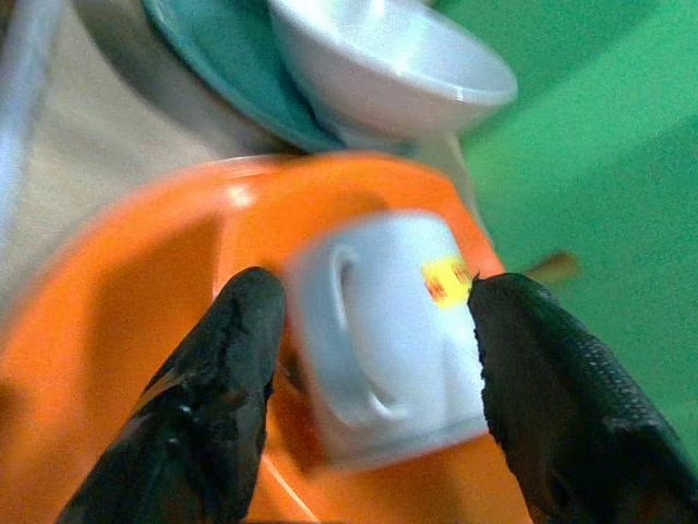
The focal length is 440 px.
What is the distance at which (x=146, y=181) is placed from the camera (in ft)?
0.61

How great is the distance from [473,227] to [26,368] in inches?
7.92

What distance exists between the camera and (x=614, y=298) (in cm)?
28.0

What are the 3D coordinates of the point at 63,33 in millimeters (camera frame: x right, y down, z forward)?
(-125, -98, 192)

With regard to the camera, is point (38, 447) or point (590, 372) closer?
point (590, 372)

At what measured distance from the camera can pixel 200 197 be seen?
18.7cm

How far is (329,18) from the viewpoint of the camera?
27.6 cm

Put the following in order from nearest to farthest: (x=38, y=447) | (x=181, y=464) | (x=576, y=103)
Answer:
1. (x=181, y=464)
2. (x=38, y=447)
3. (x=576, y=103)

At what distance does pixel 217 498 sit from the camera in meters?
0.06

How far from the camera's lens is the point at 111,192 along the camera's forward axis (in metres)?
0.17

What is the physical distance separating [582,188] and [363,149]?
6.61 inches

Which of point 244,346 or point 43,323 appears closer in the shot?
point 244,346

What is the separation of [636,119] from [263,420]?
31.8 centimetres

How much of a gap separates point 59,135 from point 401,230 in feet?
0.45

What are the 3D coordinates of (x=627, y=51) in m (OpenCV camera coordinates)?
(0.190, -0.141, 0.302)

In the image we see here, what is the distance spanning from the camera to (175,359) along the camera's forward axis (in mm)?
69

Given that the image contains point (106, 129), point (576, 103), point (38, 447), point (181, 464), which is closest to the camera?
point (181, 464)

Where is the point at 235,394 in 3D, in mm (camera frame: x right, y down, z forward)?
(-17, 20, 65)

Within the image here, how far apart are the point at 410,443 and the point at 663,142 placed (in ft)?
0.87

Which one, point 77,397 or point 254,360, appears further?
point 77,397

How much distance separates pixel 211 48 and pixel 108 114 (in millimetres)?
69

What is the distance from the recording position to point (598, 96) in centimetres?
31.3

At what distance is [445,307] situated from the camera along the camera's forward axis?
0.14m
